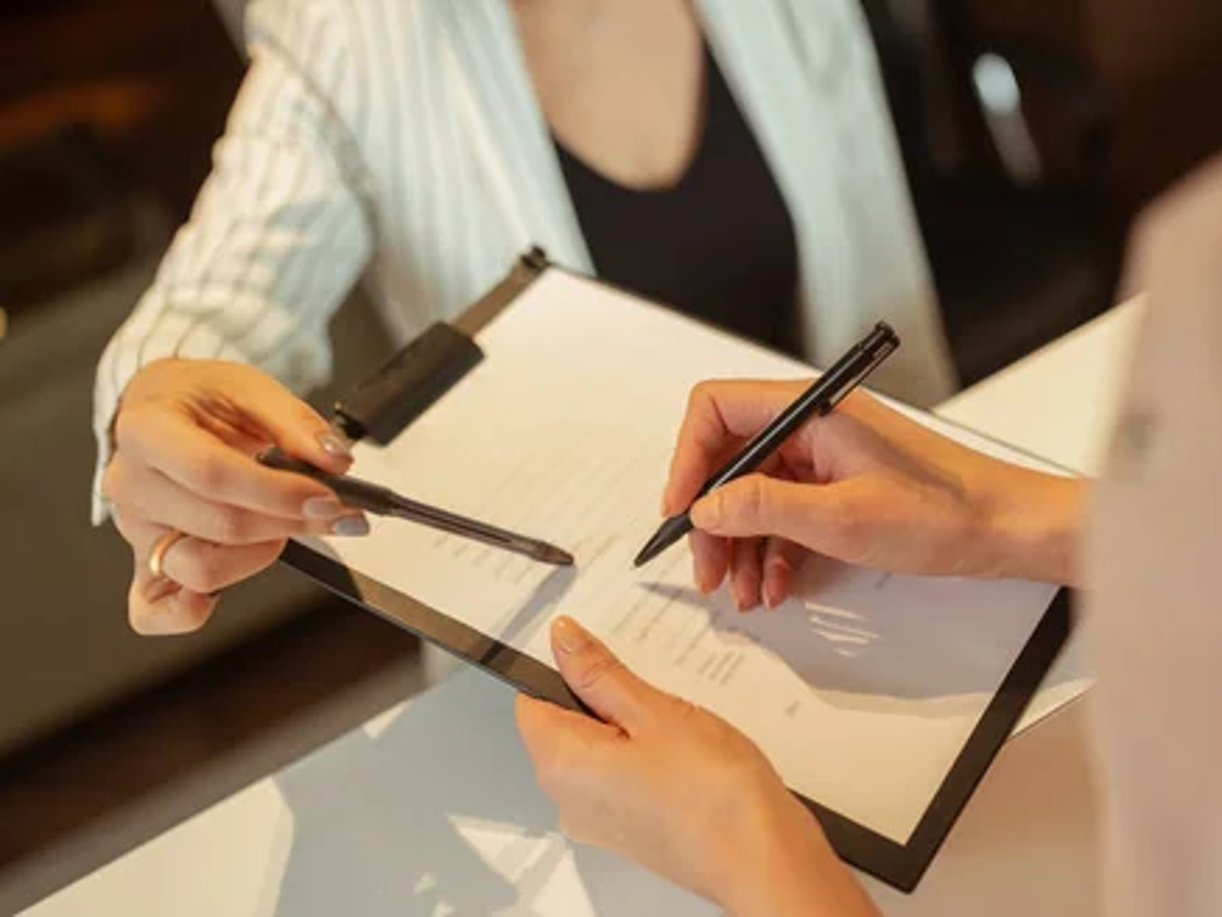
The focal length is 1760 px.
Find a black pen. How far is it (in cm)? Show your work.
Location: (415, 510)
Opposite edges: (258, 457), (574, 563)
Size in pixels = √((574 − 258)² + (563 − 457)²) = 333 px
Actual size ≈ 12.7 cm
Distance = focal length × actual size ÷ size in pixels = 1760 × 12.7 ÷ 333 = 67.1 cm
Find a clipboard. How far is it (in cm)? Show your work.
Location: (541, 680)
Opposite edges: (339, 412), (971, 792)
Size in pixels = √((971 − 339)² + (792 − 412)²) = 737 px
Actual size ≈ 28.0 cm
Distance = focal length × actual size ÷ size in pixels = 1760 × 28.0 ÷ 737 = 66.9 cm
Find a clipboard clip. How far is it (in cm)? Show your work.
Location: (429, 364)
Opposite edges: (345, 434), (546, 255)
Size in pixels = √((546 − 345)² + (434 − 255)²) = 269 px
Actual size ≈ 11.7 cm
Distance = focal length × actual size ÷ size in pixels = 1760 × 11.7 ÷ 269 = 76.6 cm
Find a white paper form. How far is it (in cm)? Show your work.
Location: (599, 499)
Opposite edges: (443, 398), (963, 745)
Size in pixels = √((963 − 443)² + (745 − 398)²) = 625 px
Actual size ≈ 24.1 cm
Distance = focal length × actual size ÷ size in pixels = 1760 × 24.1 ÷ 625 = 67.9 cm
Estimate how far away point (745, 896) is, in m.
0.553
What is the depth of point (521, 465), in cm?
72.9
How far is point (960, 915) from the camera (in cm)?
66.0
